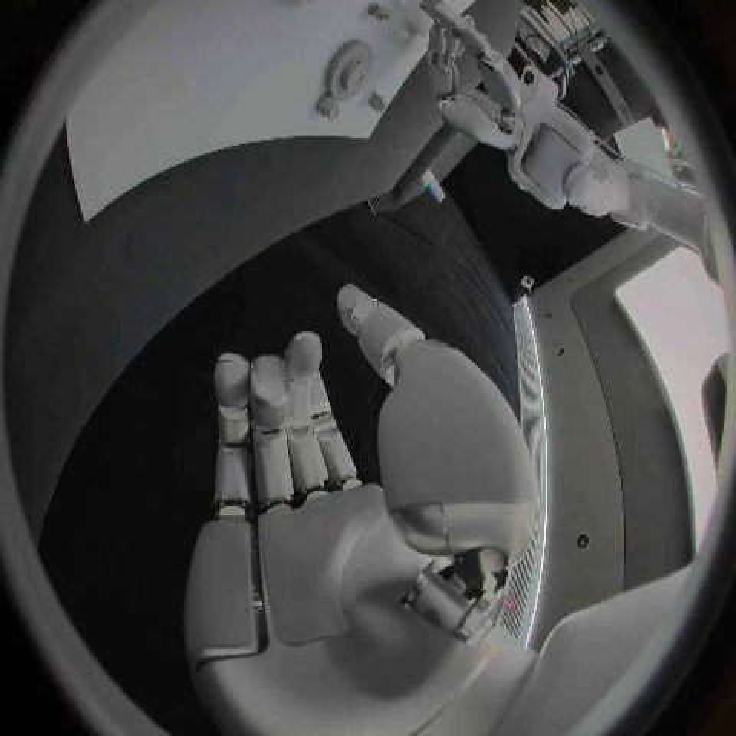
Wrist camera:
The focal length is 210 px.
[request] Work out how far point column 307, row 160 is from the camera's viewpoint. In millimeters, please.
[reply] Around 235 mm.
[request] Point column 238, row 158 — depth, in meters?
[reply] Estimated at 0.144 m.
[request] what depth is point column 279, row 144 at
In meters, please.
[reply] Its depth is about 0.173 m.
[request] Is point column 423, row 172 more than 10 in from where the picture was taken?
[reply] Yes.
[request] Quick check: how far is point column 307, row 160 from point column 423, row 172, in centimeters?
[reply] approx 102.3 cm
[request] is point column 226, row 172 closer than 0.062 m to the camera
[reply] No.
